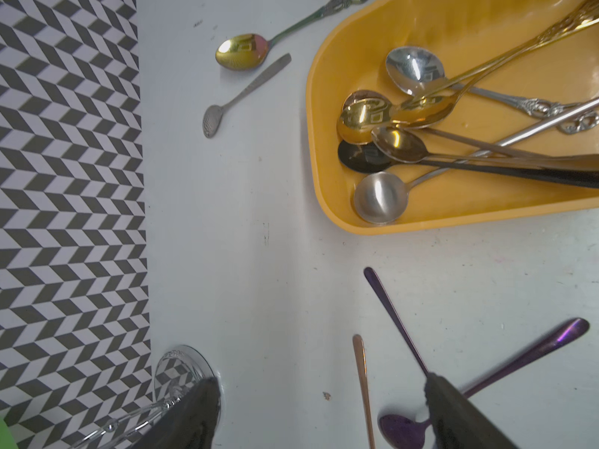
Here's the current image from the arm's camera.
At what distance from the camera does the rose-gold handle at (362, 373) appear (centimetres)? 27.4 cm
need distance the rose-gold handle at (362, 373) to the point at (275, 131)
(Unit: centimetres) 29.6 cm
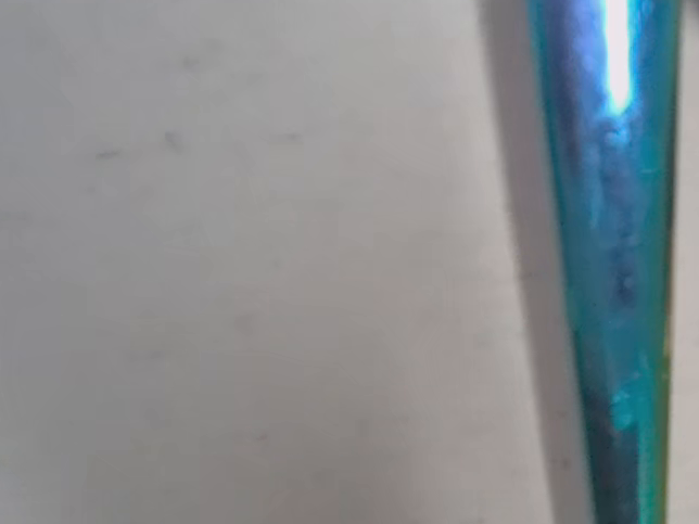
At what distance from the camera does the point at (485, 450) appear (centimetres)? 7.5 cm
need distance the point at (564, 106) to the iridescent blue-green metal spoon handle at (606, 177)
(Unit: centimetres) 0.6 cm
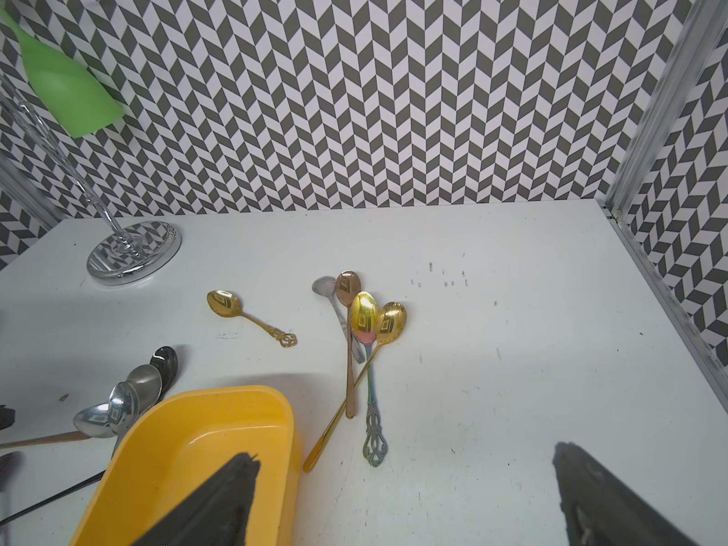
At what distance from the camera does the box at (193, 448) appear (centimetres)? 34.3 cm
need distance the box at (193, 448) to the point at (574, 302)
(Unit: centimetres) 51.2 cm
